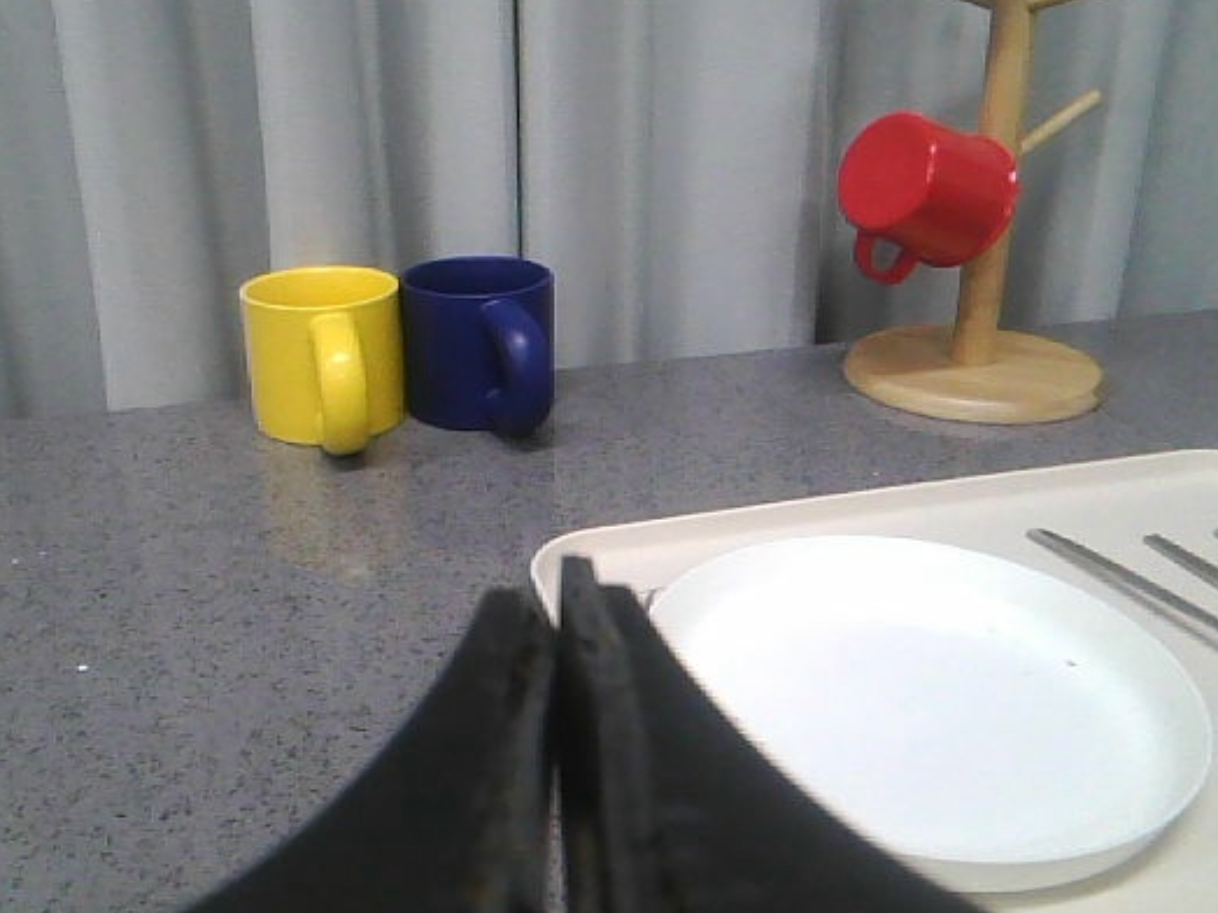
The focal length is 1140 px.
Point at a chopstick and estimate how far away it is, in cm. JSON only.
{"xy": [1163, 599], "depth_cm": 46.7}
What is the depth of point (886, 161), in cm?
61.2
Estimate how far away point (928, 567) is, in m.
0.465
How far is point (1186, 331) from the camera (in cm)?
79.0
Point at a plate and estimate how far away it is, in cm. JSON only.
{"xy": [976, 711], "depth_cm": 40.1}
